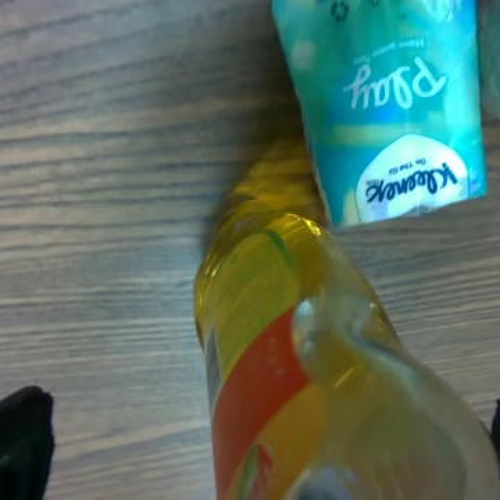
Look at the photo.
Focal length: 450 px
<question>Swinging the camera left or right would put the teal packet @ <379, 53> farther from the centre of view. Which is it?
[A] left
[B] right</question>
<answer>[A] left</answer>
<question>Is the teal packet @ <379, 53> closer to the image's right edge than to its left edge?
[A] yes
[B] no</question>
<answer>[A] yes</answer>
